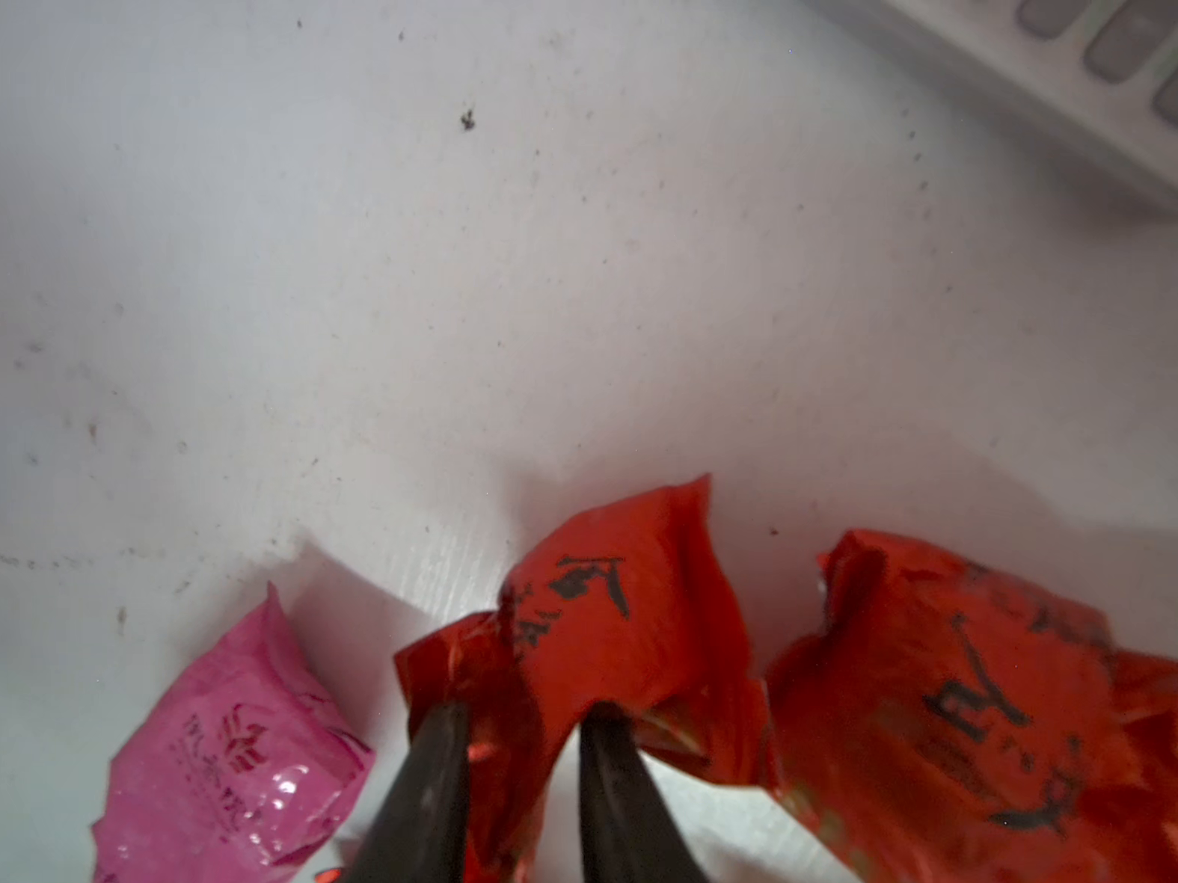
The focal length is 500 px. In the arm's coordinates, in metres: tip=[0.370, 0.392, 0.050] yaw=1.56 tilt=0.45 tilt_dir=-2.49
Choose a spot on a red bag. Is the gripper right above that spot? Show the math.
Red bag: pixel (615, 621)
Going straight down, the gripper lands at: (540, 735)
Offset right in the picture ≈ 0.014 m
Offset up in the picture ≈ 0.024 m
Picture right, in the arm's axes = (cos(yaw), sin(yaw)) = (cos(1.56), sin(1.56)) = (0.011, 1.000)
Picture up, in the arm's axes = (-sin(yaw), cos(yaw)) = (-1.000, 0.011)
Move = offset right × picture right + offset up × picture up = 0.014 × (0.011, 1.000) + 0.024 × (-1.000, 0.011) = (-0.024, 0.014) m
Target = tip + move = (0.370, 0.392) + (-0.024, 0.014) = (0.346, 0.406) m
Distance to move = √((-0.024)² + 0.014²) = 0.028 m
Lined up (within 0.02 m)? 0.028 ≥ 0.02, so no
